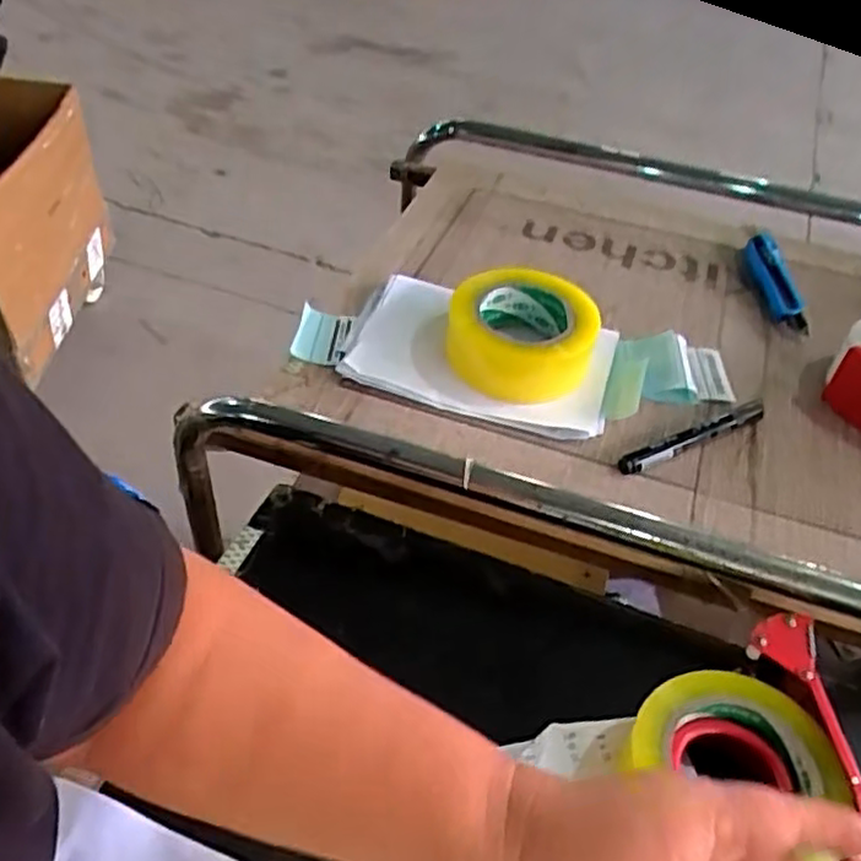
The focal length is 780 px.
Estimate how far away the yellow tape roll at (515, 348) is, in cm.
66.6
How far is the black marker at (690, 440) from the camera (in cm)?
62.0
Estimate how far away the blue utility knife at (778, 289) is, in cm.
78.9
